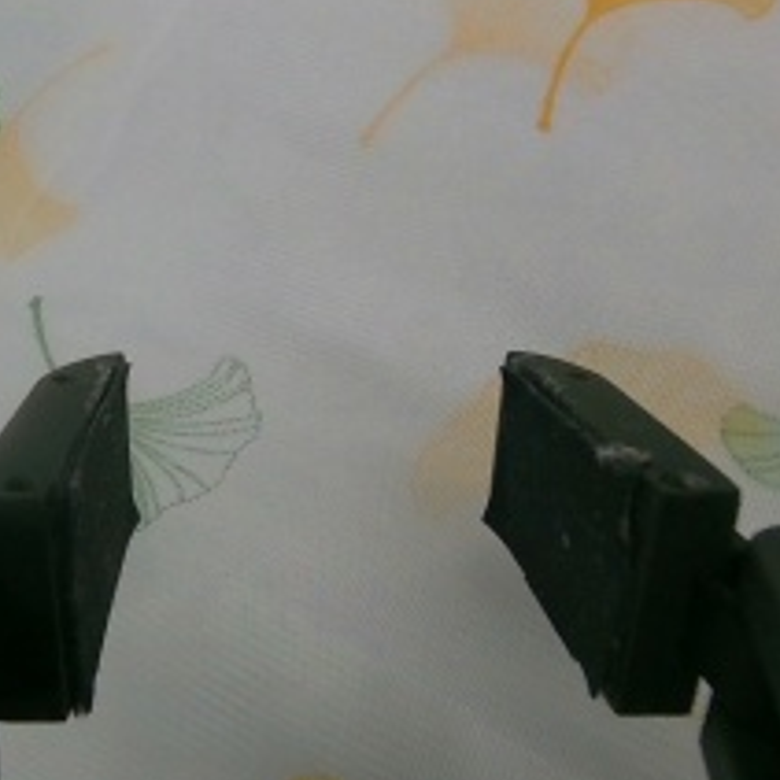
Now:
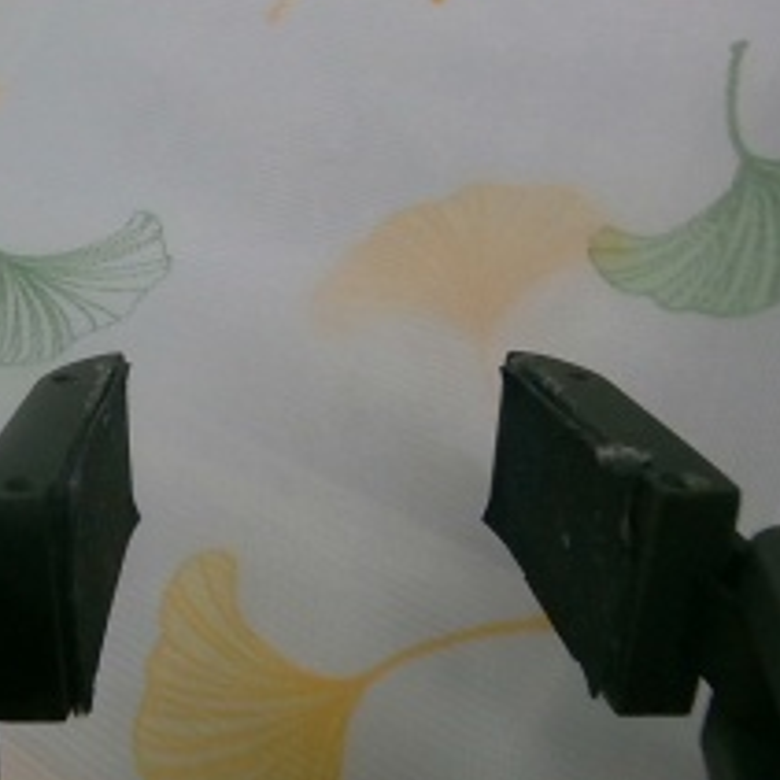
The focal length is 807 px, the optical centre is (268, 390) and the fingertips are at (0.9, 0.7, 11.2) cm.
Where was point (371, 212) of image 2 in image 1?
[476, 369]
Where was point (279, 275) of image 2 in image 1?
[377, 440]
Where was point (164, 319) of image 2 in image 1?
[254, 481]
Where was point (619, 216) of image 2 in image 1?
[755, 392]
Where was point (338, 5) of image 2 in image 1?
[436, 130]
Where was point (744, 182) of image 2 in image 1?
out of view
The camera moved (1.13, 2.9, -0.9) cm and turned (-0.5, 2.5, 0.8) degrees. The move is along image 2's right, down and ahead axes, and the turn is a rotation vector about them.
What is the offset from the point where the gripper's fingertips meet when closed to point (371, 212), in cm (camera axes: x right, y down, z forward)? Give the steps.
In image 1: (476, 369)
Lens distortion: small
With the camera's turn undone = (476, 369) rotated by (0.5, -2.5, -0.8) degrees = (439, 360)
Parallax in y = 360 − 212 = 148 px
Pixels from centre = 360 − 390 = -30 px
Depth = (focal length × move down − pixels from centre × move ahead) / parallax = (807 × 2.9 − (-30) × (-0.9)) / 148 = (2340.3 − 27) / 148 = 2313.3 / 148 = 15.6 cm
Right of the camera = (x − centre x) × depth / focal length = (371 − 268) × 15.6 / 807 = 2.0 cm
Down from the camera = (y − centre y) × depth / focal length = (212 − 390) × 15.6 / 807 = -3.4 cm
From the fingertips = (right, down, depth) − fingertips = (2.0, -3.4, 15.6) − (0.9, 0.7, 11.2) = (1.1, -4.1, 4.4) cm
Between the fingers? no
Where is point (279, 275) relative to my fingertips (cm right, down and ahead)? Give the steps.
In image 1: (377, 440)
Lens distortion: small
With the camera's turn undone = (377, 440) rotated by (0.5, -2.5, -0.8) degrees = (342, 431)
Parallax in y = 431 − 275 = 156 px
Pixels from centre = 431 − 390 = 41 px
Depth = (focal length × move down − pixels from centre × move ahead) / parallax = (807 × 2.9 − 41 × (-0.9)) / 156 = (2340.3 − (-36.9)) / 156 = 2377.2 / 156 = 15.2 cm
Right of the camera = (x − centre x) × depth / focal length = (279 − 268) × 15.2 / 807 = 0.2 cm
Down from the camera = (y − centre y) × depth / focal length = (275 − 390) × 15.2 / 807 = -2.2 cm
From the fingertips = (right, down, depth) − fingertips = (0.2, -2.2, 15.2) − (0.9, 0.7, 11.2) = (-0.7, -2.9, 4.0) cm
Between the fingers? no
